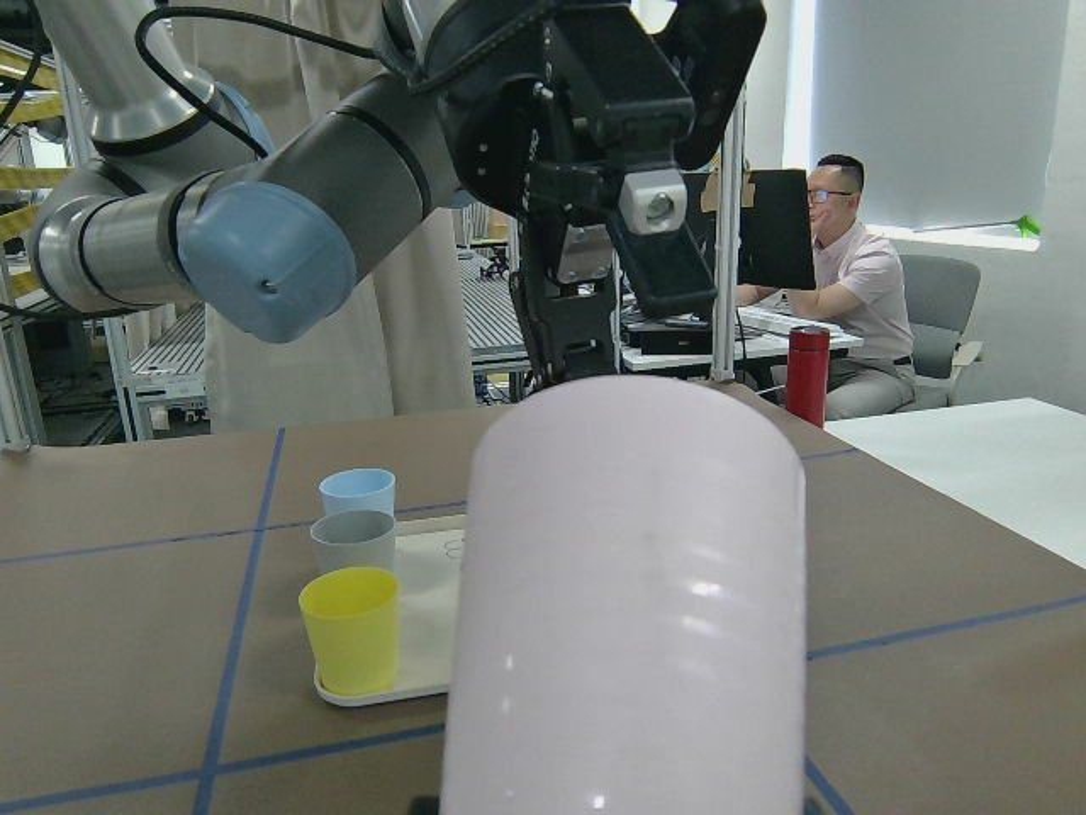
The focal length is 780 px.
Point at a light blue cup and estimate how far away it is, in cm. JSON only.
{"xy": [352, 488], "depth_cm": 84.0}
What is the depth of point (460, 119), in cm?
30.9
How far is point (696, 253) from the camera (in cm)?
22.4
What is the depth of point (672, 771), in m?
0.118
